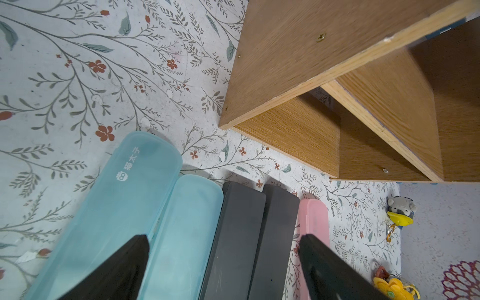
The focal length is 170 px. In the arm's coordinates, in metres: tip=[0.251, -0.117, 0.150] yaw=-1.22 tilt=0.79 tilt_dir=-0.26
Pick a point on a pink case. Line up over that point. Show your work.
Pink case: pixel (312, 209)
Going straight down, the gripper lands at: (174, 206)
Error right in the image ≈ 0.279 m
Error up in the image ≈ -0.031 m
Image right, in the arm's axes = (cos(yaw), sin(yaw)) = (cos(-1.22), sin(-1.22)) = (0.344, -0.939)
Image up, in the arm's axes = (-sin(yaw), cos(yaw)) = (0.939, 0.344)
Move = error right × image right + error up × image up = 0.279 × (0.344, -0.939) + (-0.031) × (0.939, 0.344) = (0.067, -0.273) m
Goal = tip + move = (0.251, -0.117) + (0.067, -0.273) = (0.318, -0.390) m
Length of the move = √(0.067² + (-0.273)²) = 0.281 m
Already lined up (within 0.02 m)? 0.281 ≥ 0.02, so no
